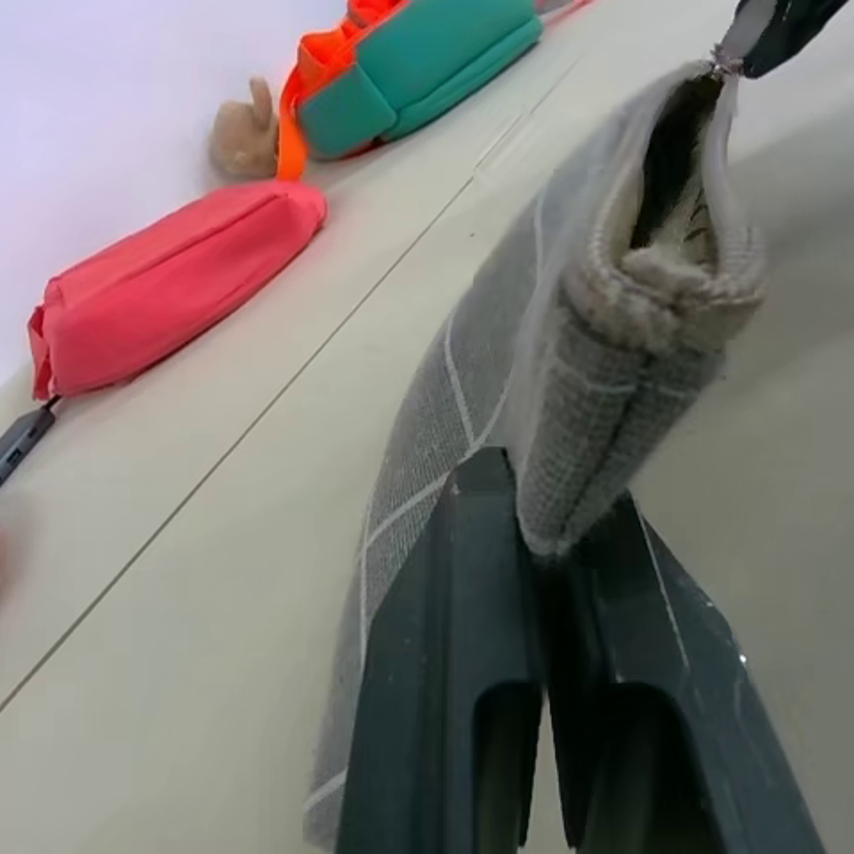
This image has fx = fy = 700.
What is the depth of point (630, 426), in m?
0.060
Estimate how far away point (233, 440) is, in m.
0.302
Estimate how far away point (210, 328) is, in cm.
44.5
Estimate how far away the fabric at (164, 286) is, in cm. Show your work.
True size: about 21.6 cm
Endpoints: (34, 360), (323, 198)
Size in pixels = sqrt((323 - 34)^2 + (360 - 198)^2) = 331 px
Distance from the camera = focal length * true size / size in pixels = 700 * 21.6 / 331 = 45.7 cm
